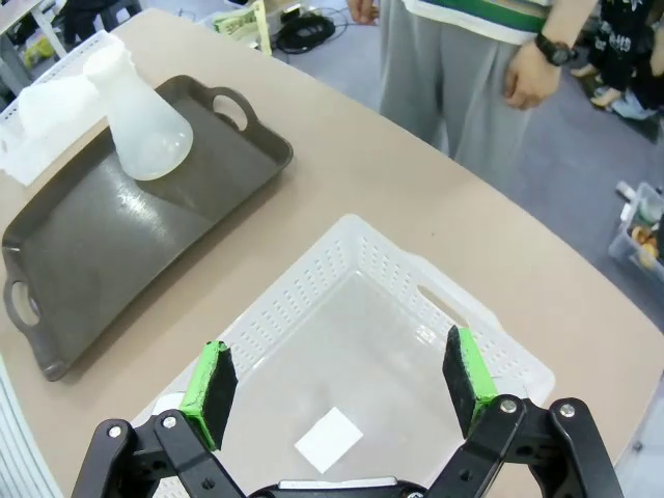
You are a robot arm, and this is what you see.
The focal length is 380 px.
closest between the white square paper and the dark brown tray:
white square paper
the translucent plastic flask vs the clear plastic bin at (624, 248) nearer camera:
translucent plastic flask
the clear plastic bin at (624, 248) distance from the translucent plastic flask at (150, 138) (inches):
60.2
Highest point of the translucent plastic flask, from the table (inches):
7.0
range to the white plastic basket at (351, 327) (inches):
13.5
